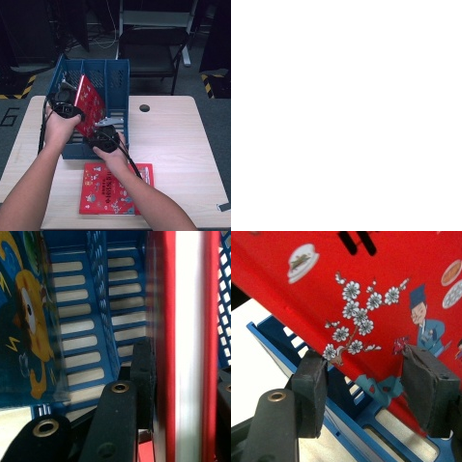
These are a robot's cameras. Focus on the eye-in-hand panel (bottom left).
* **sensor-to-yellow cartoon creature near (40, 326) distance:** 0.198 metres.
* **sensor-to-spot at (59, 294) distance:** 0.314 metres.
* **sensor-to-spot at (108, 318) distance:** 0.221 metres.
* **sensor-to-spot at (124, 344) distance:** 0.301 metres.
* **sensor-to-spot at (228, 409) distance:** 0.060 metres.
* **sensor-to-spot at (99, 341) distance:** 0.298 metres.
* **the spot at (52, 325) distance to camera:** 0.251 metres.
